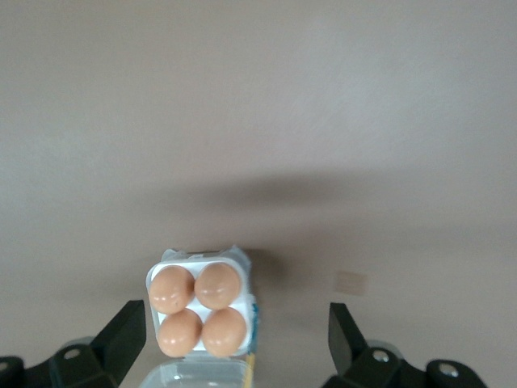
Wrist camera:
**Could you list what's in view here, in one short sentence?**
There are four brown eggs in an open carton on a pale surface, with two black gripper fingers at the bottom edge.

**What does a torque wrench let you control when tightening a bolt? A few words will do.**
How tightly it's turned

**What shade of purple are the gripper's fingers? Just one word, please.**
Black

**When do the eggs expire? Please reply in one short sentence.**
I can't tell from the photo when the eggs expire.

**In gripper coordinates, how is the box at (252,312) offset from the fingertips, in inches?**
Right 0.2 inches / down 2.6 inches / forward 5.0 inches

